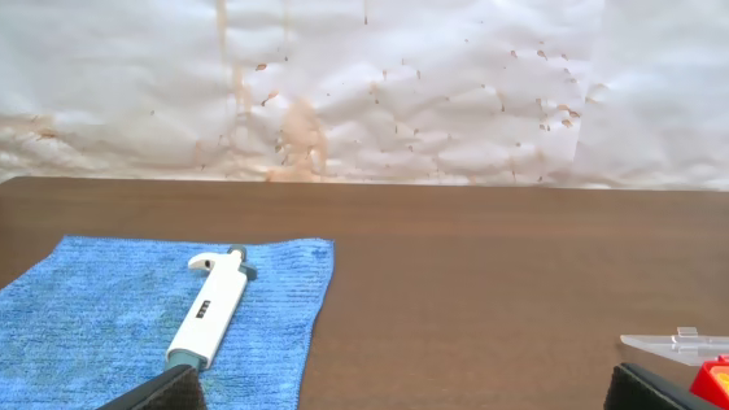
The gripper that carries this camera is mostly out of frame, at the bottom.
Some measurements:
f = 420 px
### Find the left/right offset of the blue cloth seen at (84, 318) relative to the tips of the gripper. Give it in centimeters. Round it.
Left: 28 centimetres.

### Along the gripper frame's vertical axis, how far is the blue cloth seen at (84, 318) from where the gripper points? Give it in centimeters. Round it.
Down: 15 centimetres.

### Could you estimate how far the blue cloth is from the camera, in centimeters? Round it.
36 centimetres.

